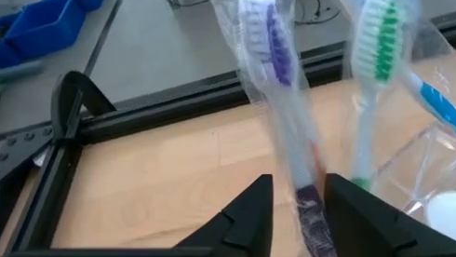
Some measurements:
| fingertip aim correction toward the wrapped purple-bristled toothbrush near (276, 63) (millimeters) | left 8, then up 44 |
